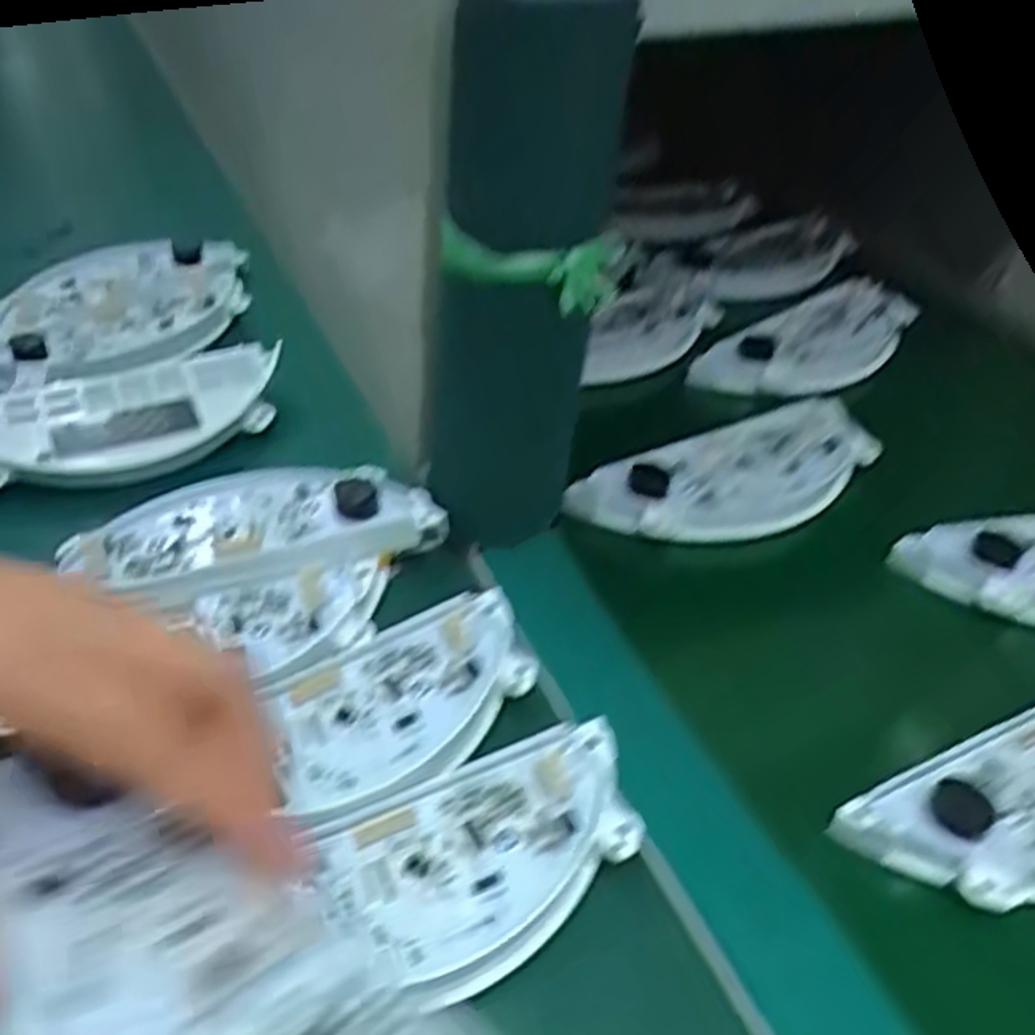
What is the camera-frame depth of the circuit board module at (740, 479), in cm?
50.5
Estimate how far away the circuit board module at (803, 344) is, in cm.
62.7
